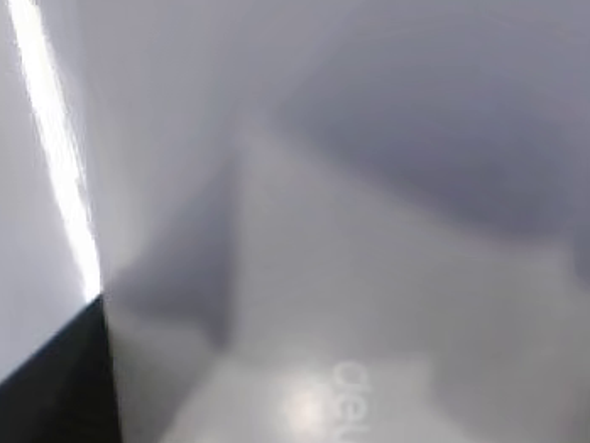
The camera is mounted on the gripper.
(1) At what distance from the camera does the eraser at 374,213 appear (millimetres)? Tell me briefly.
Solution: Relative to the camera, the eraser at 374,213 sits at a depth of 90 millimetres.
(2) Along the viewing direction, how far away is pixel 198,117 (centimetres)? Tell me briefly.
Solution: The distance from the camera to pixel 198,117 is 8.9 centimetres.
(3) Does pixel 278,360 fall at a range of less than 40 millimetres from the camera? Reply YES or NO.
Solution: NO
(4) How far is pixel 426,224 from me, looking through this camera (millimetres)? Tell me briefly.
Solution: From where the picture was taken, pixel 426,224 is about 90 millimetres away.
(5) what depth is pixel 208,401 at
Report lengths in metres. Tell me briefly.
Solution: The depth of pixel 208,401 is 0.102 metres.
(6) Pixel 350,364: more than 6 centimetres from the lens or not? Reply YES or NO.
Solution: YES
